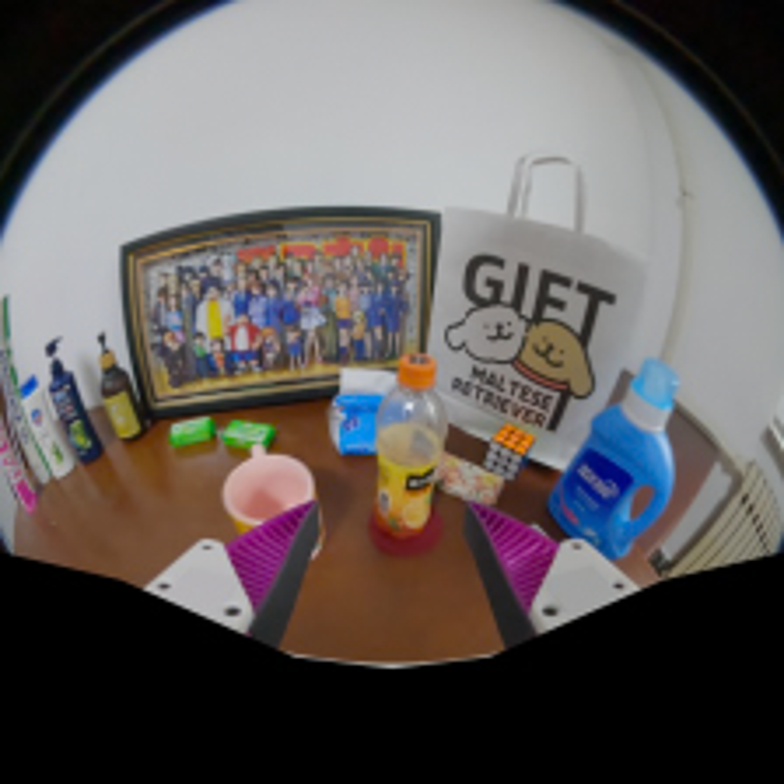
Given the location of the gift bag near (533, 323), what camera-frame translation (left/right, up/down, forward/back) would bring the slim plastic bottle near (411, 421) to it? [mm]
175 right, 115 up, 129 forward
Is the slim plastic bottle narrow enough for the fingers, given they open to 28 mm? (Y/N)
N
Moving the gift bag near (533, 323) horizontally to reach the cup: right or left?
left
